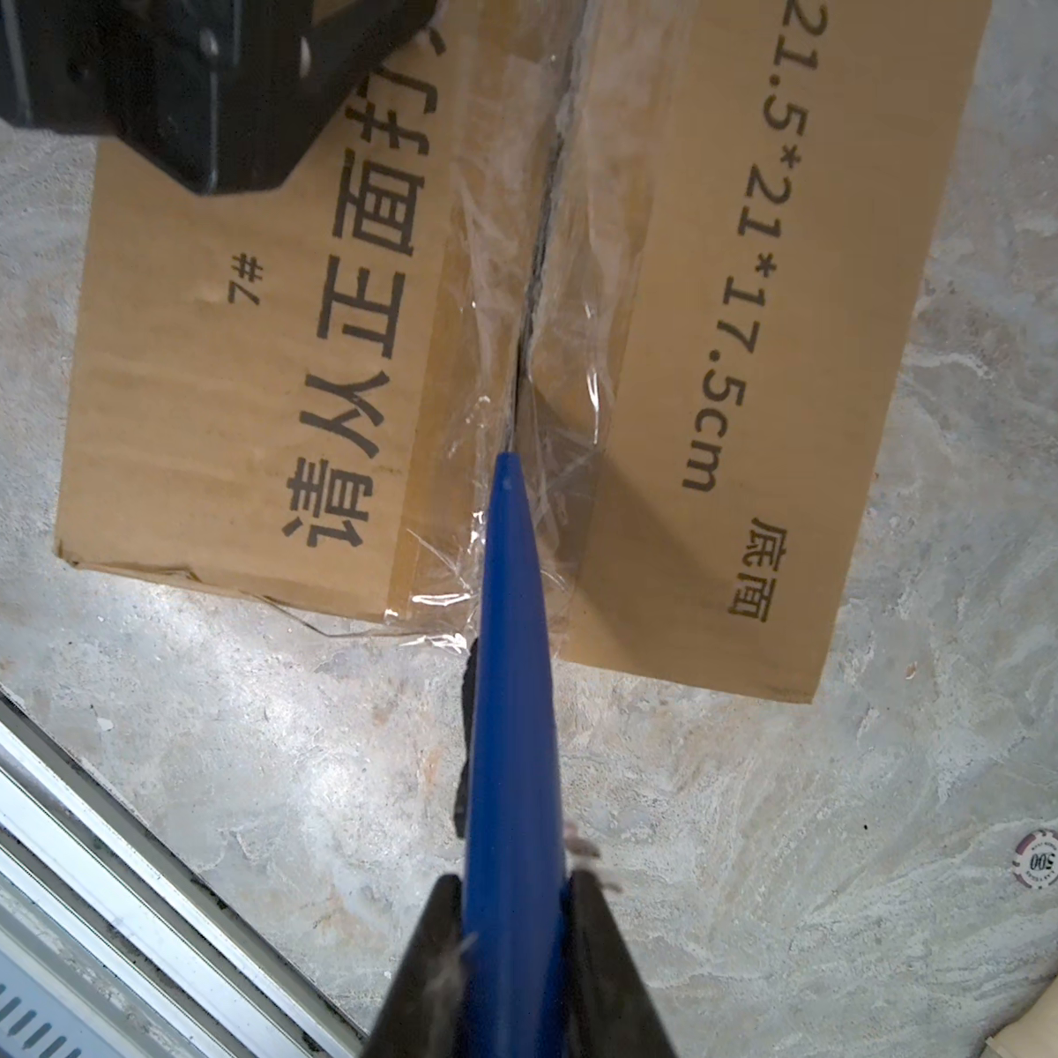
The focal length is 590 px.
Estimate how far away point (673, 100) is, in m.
0.149
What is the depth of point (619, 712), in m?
0.365
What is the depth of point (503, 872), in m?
0.078
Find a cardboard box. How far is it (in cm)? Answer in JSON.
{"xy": [759, 122], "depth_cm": 15.2}
